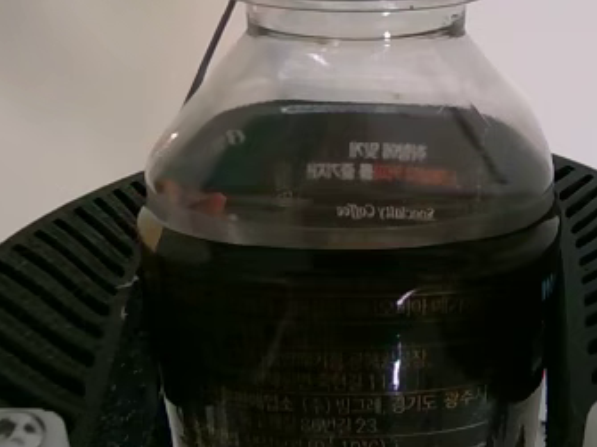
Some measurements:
The range from the camera to point column 508, row 266 is 3.5 in.
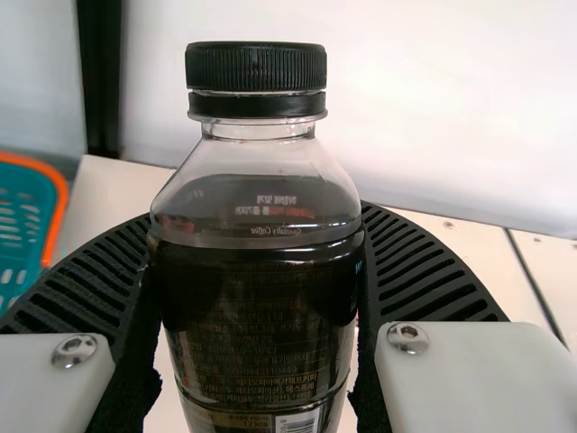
The range from the camera to point column 43, row 179 is 14.4 in.
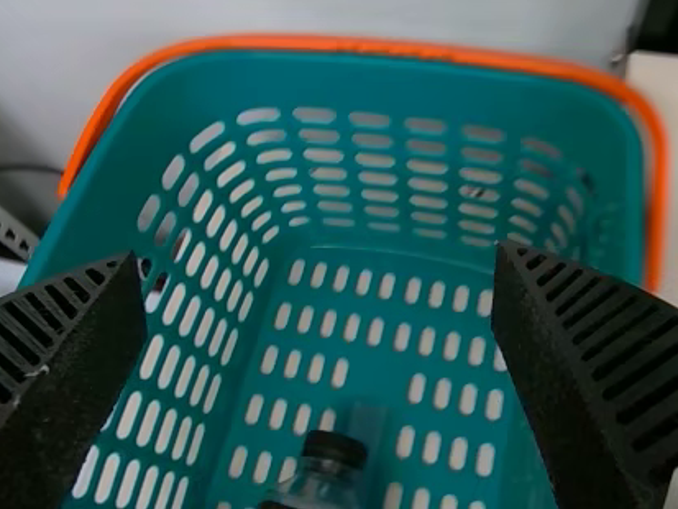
The range from the camera to point column 227, row 82 is 14.6 in.
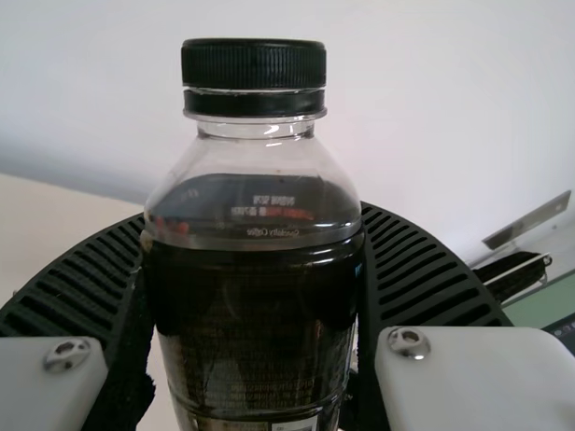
The range from the camera to point column 3, row 89 is 19.2 in.
